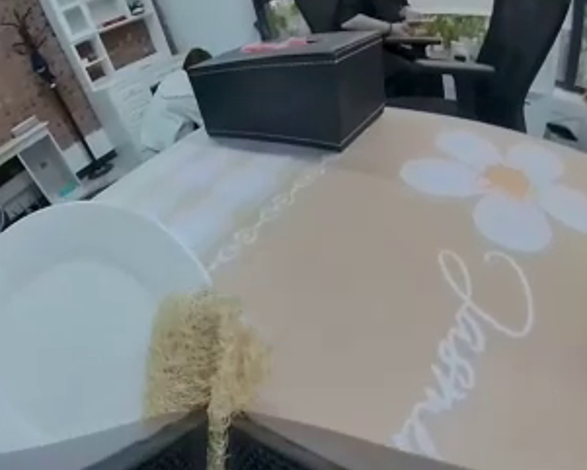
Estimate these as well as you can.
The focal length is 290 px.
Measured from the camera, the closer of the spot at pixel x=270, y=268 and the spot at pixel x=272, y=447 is the spot at pixel x=272, y=447.
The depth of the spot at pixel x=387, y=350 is 14.4 centimetres.
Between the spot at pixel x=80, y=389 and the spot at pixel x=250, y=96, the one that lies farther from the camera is the spot at pixel x=250, y=96.
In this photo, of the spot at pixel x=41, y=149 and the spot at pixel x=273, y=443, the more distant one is the spot at pixel x=41, y=149.
